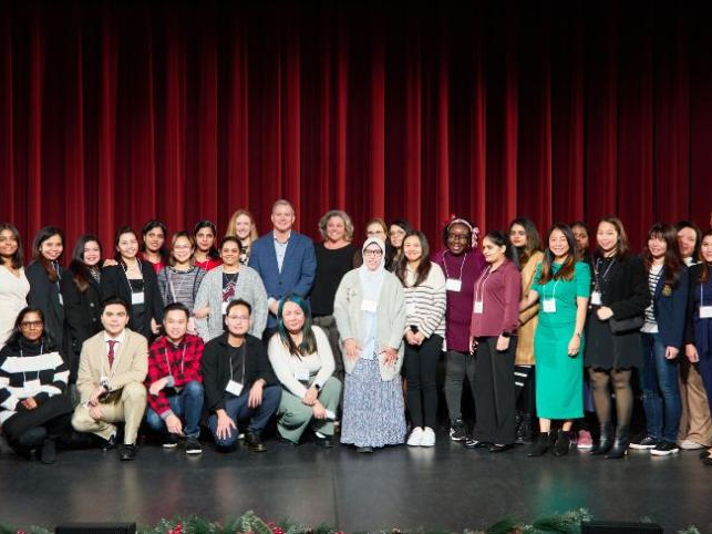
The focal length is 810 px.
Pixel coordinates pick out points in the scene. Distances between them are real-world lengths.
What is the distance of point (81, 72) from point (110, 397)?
3268 millimetres

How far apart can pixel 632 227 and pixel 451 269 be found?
2844 millimetres

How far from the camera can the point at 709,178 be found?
23.1 ft

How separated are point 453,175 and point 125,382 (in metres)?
3.68

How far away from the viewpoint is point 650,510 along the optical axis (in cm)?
352

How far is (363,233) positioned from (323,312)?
196 cm

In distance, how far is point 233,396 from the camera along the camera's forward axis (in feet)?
15.3

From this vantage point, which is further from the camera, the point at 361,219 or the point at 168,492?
the point at 361,219

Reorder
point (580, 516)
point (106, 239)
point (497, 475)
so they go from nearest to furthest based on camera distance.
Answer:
point (580, 516) < point (497, 475) < point (106, 239)

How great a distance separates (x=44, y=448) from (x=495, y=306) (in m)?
2.61

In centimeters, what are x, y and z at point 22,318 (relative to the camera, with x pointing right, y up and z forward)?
(-184, -28, 445)

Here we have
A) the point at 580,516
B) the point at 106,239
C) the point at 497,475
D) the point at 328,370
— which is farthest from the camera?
the point at 106,239

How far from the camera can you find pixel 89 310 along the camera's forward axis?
4.84 m

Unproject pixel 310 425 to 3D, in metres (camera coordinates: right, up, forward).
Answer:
(-0.28, -0.98, 4.98)

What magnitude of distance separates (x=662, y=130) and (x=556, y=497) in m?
4.44

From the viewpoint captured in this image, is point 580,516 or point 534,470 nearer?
point 580,516

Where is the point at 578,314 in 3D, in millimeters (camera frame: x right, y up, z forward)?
(1223, -259, 4490)

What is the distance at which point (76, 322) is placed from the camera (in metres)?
4.82

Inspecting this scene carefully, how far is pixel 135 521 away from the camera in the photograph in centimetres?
332

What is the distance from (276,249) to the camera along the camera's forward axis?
5.23 m

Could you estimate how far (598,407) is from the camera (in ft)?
15.0

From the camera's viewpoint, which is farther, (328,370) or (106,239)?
(106,239)

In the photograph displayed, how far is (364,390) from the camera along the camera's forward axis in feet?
15.4
